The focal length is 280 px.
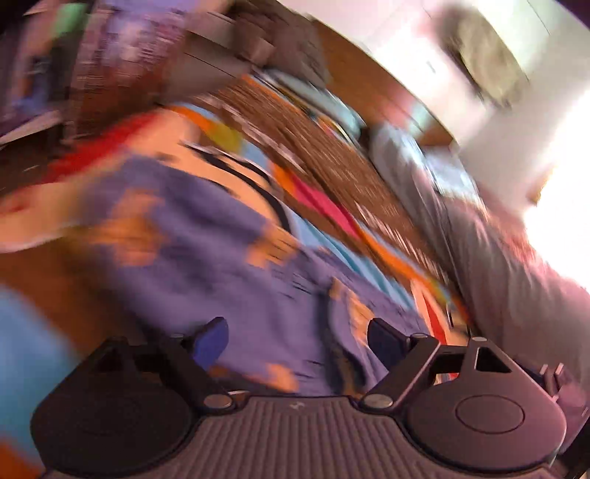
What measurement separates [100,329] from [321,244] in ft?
0.97

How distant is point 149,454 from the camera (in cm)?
3.9

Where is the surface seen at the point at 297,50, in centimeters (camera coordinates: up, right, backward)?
(107.3, -0.5, -113.3)

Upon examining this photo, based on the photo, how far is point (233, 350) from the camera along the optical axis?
149 millimetres

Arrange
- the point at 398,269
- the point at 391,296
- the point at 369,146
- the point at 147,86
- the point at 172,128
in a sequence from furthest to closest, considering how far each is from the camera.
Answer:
the point at 369,146, the point at 147,86, the point at 398,269, the point at 391,296, the point at 172,128

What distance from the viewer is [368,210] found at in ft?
2.17

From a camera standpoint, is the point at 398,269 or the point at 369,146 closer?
the point at 398,269

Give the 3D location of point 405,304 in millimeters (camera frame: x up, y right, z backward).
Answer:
(-80, 178, -426)

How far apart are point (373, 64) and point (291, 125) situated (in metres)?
1.22

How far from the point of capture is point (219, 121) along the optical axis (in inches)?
16.24

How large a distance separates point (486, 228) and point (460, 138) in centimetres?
153.9

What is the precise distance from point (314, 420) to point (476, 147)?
231.3cm

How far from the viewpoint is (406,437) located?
0.05m

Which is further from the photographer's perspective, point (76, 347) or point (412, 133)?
point (412, 133)

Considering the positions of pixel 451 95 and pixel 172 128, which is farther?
pixel 451 95

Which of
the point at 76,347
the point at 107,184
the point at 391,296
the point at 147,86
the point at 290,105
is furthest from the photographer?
the point at 290,105

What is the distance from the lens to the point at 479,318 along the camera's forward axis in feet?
2.08

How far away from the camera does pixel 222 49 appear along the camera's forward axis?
3.366 feet

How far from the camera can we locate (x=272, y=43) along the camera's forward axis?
1013 mm

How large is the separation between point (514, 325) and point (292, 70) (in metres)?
1.43

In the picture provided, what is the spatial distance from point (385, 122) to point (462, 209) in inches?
38.94

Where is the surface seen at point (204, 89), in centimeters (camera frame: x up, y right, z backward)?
(86.1, -48.4, -116.5)

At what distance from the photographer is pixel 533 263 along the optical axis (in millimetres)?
601
